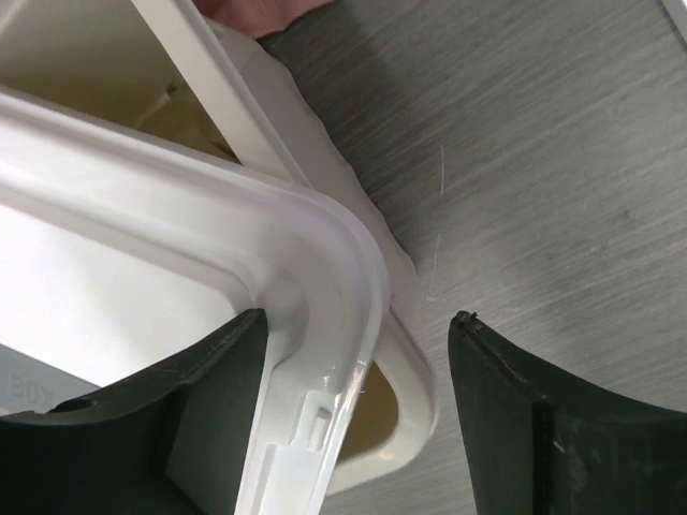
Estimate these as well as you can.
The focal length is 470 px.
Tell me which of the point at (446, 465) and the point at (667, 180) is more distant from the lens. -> the point at (446, 465)
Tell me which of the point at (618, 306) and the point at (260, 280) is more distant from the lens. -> the point at (618, 306)
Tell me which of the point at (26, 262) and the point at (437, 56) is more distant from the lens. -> the point at (437, 56)
